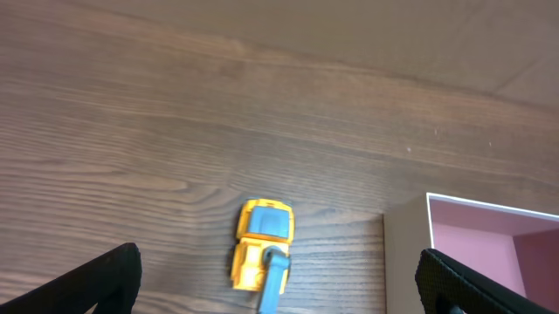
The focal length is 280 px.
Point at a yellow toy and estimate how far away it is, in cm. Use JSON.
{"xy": [266, 221], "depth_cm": 27.3}
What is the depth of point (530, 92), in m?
0.478
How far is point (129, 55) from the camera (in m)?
0.412
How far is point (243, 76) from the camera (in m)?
0.429
